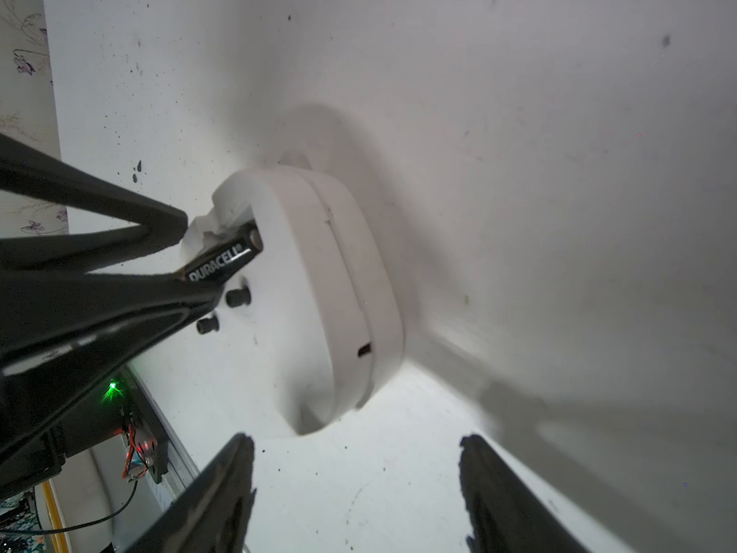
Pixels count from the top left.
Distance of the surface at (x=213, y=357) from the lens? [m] The camera is 0.221 m from the surface at (x=213, y=357).
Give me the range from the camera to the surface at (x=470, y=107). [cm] Close to 9.1 cm.
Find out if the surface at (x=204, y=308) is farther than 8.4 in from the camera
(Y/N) N.
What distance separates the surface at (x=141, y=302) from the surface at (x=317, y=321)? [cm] 5.7 cm or so.
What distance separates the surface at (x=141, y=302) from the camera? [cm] Roughly 9.3 cm from the viewpoint.
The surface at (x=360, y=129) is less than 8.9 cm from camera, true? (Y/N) N.
